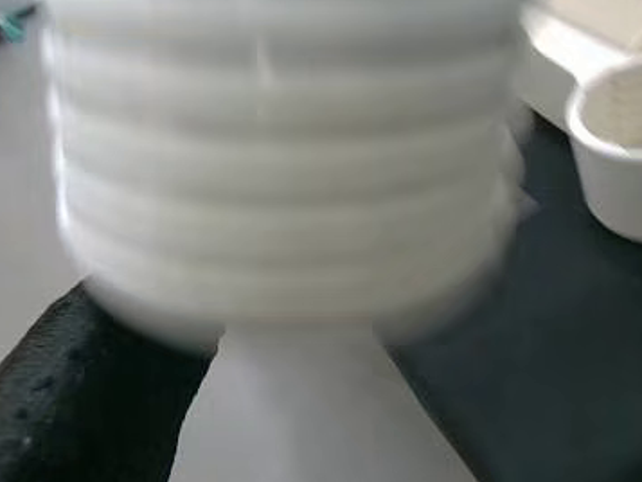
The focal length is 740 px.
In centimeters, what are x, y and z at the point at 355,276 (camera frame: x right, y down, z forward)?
(0.4, 0.3, 7.2)

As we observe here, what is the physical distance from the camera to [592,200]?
10.23 inches

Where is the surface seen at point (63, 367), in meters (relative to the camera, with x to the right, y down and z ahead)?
(-0.023, 0.011, 0.068)

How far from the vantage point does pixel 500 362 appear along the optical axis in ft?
0.750

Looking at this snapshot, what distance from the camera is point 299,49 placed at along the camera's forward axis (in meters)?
0.061

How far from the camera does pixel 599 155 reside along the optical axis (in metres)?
0.235

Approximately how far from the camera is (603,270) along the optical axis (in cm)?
24.5

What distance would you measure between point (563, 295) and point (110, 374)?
0.199m

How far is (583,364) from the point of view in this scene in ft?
0.709

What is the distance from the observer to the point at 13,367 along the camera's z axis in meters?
0.070

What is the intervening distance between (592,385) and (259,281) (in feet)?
0.546

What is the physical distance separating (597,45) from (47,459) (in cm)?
32.3

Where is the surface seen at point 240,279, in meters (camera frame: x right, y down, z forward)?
(-0.007, 0.004, 0.070)

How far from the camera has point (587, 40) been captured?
1.100 ft

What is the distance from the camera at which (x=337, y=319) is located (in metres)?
0.074
